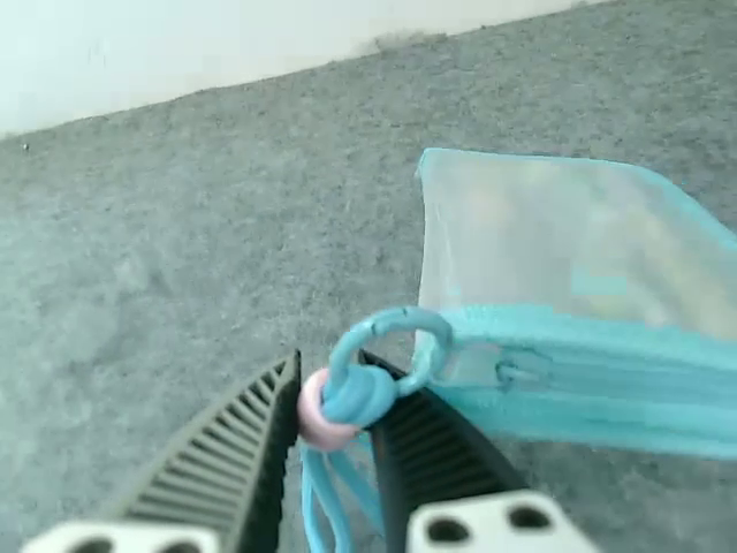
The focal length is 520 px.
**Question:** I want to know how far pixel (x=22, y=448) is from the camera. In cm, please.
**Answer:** ~24.0 cm.

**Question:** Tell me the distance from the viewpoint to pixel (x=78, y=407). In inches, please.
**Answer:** ~9.8 in.

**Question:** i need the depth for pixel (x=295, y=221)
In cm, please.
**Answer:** ~31.3 cm.

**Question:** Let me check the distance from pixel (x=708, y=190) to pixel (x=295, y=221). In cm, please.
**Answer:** ~22.7 cm.

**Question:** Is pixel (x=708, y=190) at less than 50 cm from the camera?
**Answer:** Yes.

